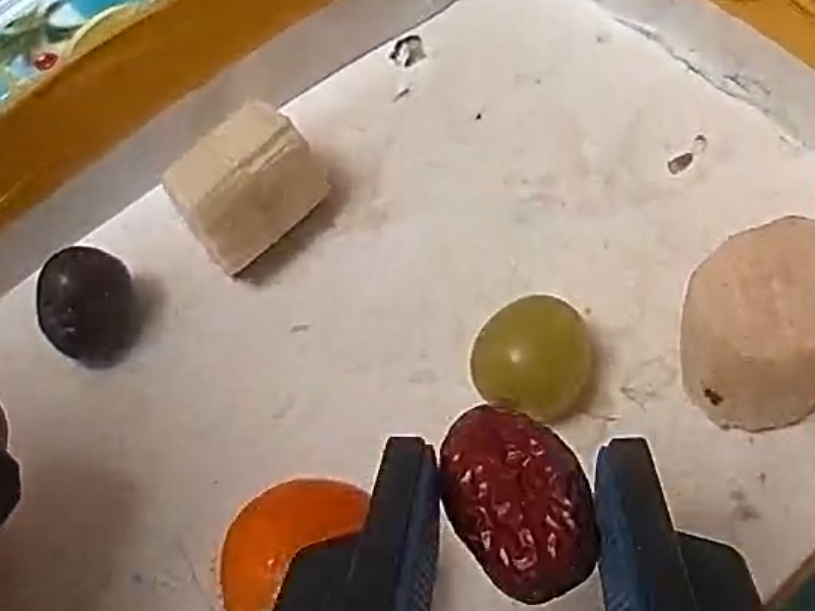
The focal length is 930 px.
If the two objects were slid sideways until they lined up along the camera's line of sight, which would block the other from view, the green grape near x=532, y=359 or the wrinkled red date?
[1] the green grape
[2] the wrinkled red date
[2]
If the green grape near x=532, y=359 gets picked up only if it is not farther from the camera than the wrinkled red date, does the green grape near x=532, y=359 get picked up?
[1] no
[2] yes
[1]
